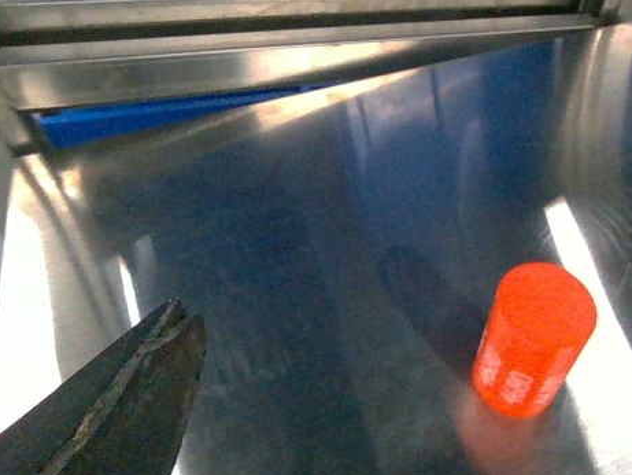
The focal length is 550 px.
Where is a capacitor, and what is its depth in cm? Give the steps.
Position in the image: (532, 337)
Edge pixels: (488, 314), (571, 364)
Size in the image = sqrt((571 - 488)^2 + (364 - 314)^2) = 97 px
Physical size ≈ 4.4 cm
Distance from the camera = focal length * physical size / size in the image = 550 * 4.4 / 97 = 24.9 cm
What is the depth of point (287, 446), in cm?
29.0
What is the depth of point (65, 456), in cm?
6.4
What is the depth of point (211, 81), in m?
0.49
